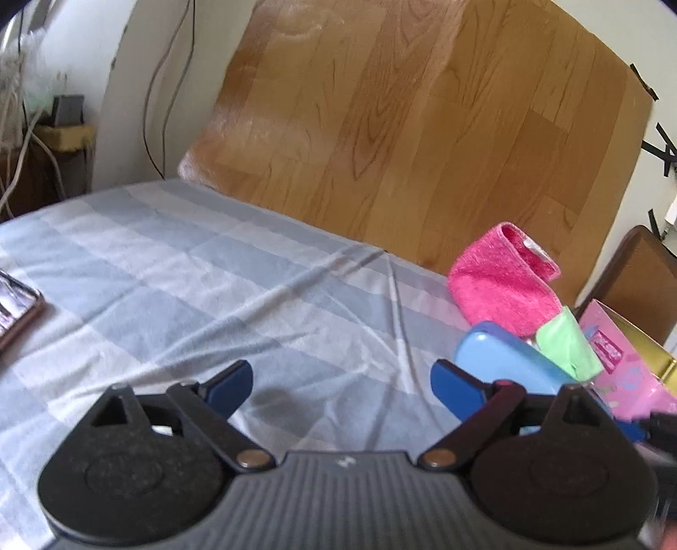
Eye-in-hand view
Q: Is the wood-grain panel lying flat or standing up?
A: It is standing up at the back.
Q: the green cloth @ (567, 347) further from lens than the spot at pixel (316, 112)
A: no
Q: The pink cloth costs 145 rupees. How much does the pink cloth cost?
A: The pink cloth costs 145 rupees.
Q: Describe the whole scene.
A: A black gripper with blue pads is at the bottom of the view, facing a surface covered with a pale checked cloth. On the right are a pink cloth, a rounded blue object, a light green piece of material and a pink box, while part of a phone-like object shows at the left edge. A wood-grain panel stands behind, with cables hanging near a white wall.
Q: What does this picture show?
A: It shows a gripper's view across a surface covered with a checked cloth, with a few colourful items on the right and a wood-grain panel behind.
Q: Of the two, the wooden board @ (402, 127) and the blue case @ (504, 360), which one is farther back?
A: the wooden board
